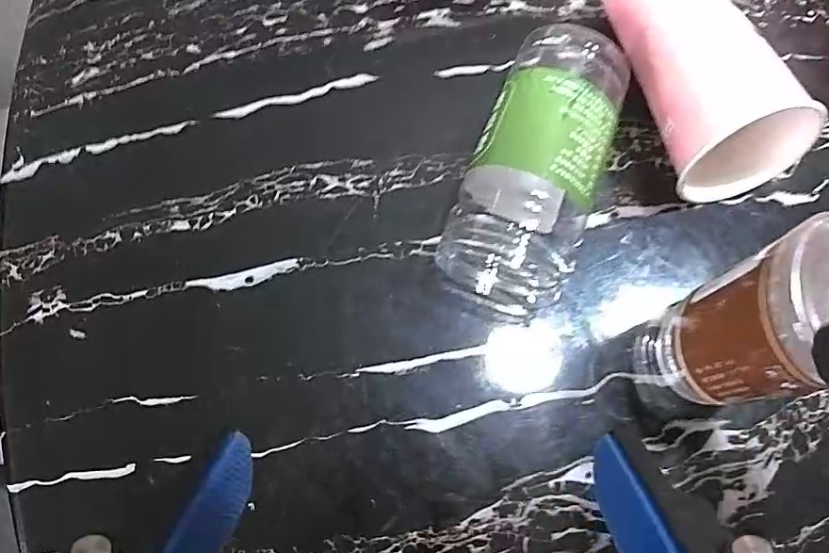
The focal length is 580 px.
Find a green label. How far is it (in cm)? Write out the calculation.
Pixel: (552, 121)
Edge pixels: (493, 110), (607, 150)
Span in the image = sqrt((607 - 493)^2 + (150 - 110)^2) = 121 px
Actual span: about 5.4 cm
Distance from the camera = focal length * actual span / span in the image = 580 * 5.4 / 121 = 25.9 cm
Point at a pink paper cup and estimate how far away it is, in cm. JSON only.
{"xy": [735, 117], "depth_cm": 22.2}
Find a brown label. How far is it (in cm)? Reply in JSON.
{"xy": [729, 354], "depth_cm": 19.8}
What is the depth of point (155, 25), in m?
0.326
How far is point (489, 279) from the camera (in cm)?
24.6
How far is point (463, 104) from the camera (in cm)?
30.9
